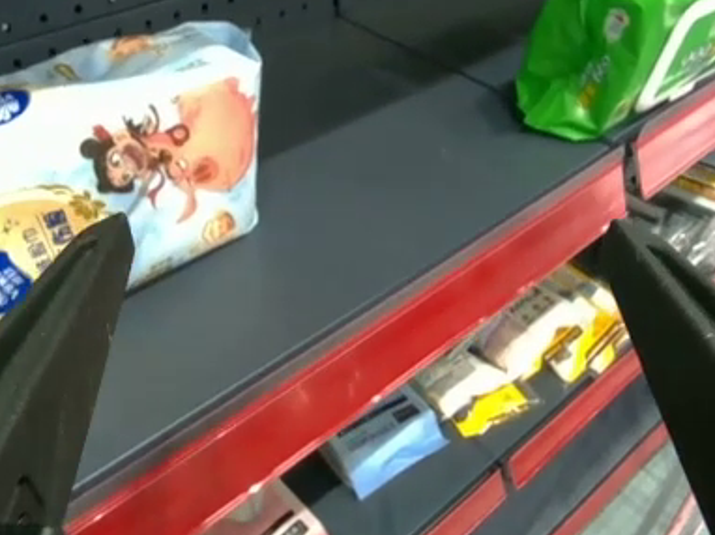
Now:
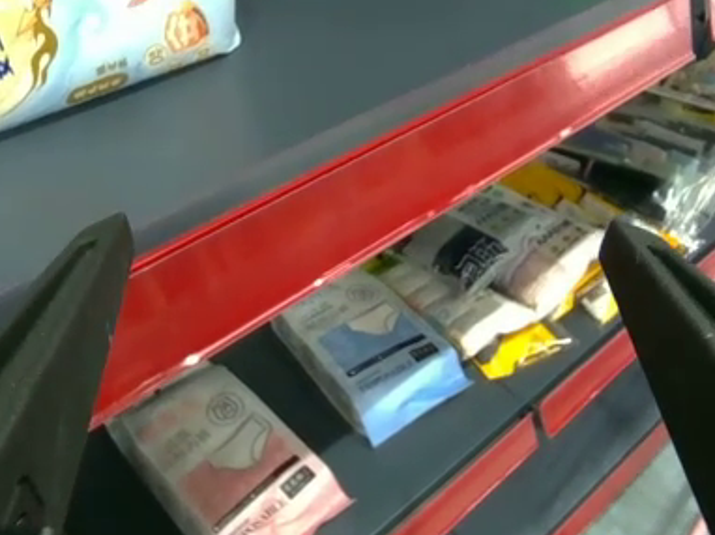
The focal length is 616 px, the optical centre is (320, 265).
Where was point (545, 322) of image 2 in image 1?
[516, 383]
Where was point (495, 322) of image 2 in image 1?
[470, 384]
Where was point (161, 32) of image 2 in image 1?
[199, 234]
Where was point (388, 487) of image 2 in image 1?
out of view
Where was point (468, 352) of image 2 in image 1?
[446, 413]
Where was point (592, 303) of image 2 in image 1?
[558, 365]
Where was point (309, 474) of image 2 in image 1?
[303, 527]
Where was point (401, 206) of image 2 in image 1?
[383, 373]
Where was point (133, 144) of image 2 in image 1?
[181, 333]
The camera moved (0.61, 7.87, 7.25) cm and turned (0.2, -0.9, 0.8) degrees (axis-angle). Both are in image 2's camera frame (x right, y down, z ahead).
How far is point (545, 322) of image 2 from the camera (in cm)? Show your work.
In image 1: (516, 383)
Lens distortion: small
With the camera's turn undone = (516, 383) rotated by (-0.2, 0.9, -0.8) degrees = (529, 383)
Shift in y = 383 - 322 = 61 px
Pixels from centre = 383 - 265 = 118 px
Depth = (focal length * move down - pixels from centre * move ahead) / shift = (616 * 7.87 - 118 * 7.25) / 61 = (4847.92 - 855.5) / 61 = 3992.42 / 61 = 65.4 cm
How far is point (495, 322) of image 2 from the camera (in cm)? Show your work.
In image 1: (470, 384)
Lens distortion: small
With the camera's turn undone = (470, 384) rotated by (-0.2, 0.9, -0.8) degrees = (482, 385)
Shift in y = 385 - 322 = 63 px
Pixels from centre = 385 - 265 = 120 px
Depth = (focal length * move down - pixels from centre * move ahead) / shift = (616 * 7.87 - 120 * 7.25) / 63 = (4847.92 - 870) / 63 = 3977.92 / 63 = 63.1 cm
